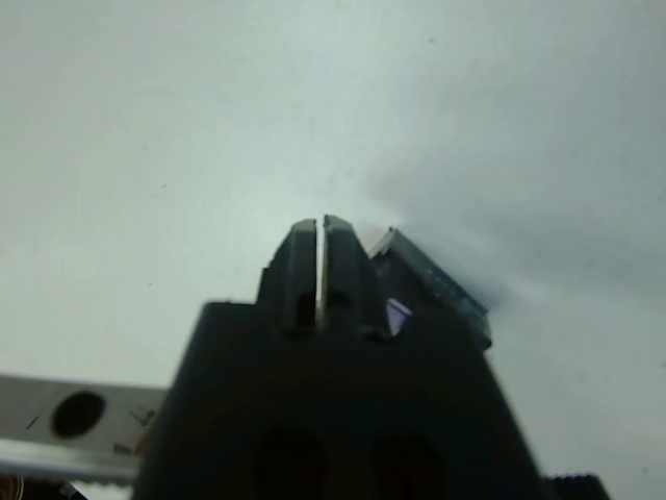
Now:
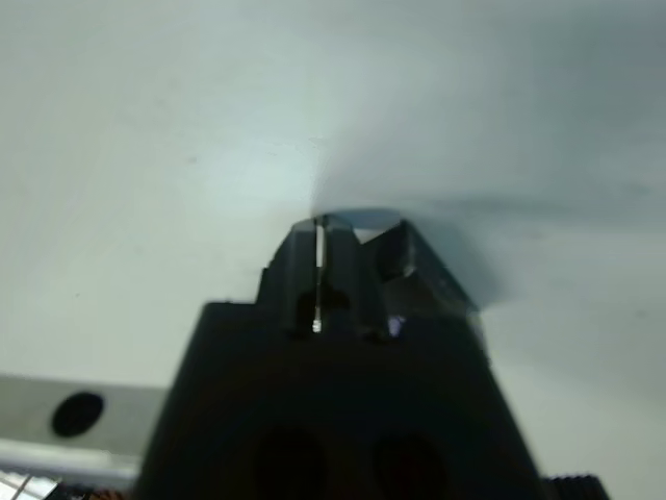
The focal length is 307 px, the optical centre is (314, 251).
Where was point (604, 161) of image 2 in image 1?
[650, 341]
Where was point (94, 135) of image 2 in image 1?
[266, 177]
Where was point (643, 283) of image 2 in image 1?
[652, 446]
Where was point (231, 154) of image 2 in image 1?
[368, 230]
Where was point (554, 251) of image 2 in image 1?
[594, 397]
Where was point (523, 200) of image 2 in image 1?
[585, 349]
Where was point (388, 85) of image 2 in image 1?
[514, 233]
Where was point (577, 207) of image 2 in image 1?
[622, 368]
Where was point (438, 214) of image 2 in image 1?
[514, 335]
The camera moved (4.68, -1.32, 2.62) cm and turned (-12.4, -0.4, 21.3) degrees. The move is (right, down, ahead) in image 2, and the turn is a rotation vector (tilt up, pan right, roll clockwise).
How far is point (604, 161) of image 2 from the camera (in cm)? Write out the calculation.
Match in image 1: (650, 341)
Lens distortion: too large to triangulate
Estimated depth ≈ 8.6 cm
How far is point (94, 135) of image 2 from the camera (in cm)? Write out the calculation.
Match in image 1: (266, 177)
Lens distortion: small
With the camera's turn undone = (266, 177) rotated by (12.4, 0.4, -21.3) degrees = (227, 128)
Shift in x = 227 − 94 = 133 px
Pixels from centre = 227 − 314 = -87 px
Depth = (focal length × move right − pixels from centre × move ahead) ÷ shift = (307 × 4.68 − (-87) × 2.62) ÷ 133 = (1436.76 − (-227.94)) ÷ 133 = 1664.7 ÷ 133 = 12.5 cm
